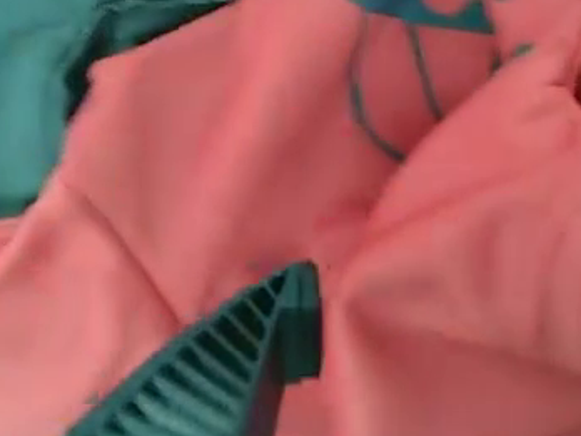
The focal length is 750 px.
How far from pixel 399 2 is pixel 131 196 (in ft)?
0.262

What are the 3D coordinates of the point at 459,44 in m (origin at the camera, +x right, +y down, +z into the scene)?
(0.043, -0.044, 0.185)

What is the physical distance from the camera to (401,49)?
0.597ft

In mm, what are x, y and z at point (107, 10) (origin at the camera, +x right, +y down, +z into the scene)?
(-40, -46, 168)

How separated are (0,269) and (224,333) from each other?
5.6cm

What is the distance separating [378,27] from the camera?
0.586 feet

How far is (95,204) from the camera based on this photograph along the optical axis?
0.501 ft

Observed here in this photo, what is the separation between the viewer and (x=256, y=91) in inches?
6.49

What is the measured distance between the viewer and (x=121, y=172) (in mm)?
155

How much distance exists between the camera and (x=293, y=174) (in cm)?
17.1

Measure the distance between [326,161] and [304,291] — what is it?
0.057m

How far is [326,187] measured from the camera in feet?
0.577

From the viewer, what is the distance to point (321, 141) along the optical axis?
17.4 cm

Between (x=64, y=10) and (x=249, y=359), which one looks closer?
(x=249, y=359)

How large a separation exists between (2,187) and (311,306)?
0.076 m

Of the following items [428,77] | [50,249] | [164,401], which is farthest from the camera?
[428,77]

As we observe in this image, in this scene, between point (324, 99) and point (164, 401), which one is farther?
point (324, 99)

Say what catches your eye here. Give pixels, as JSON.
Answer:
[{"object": "crumpled red shirt", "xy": [500, 197]}]
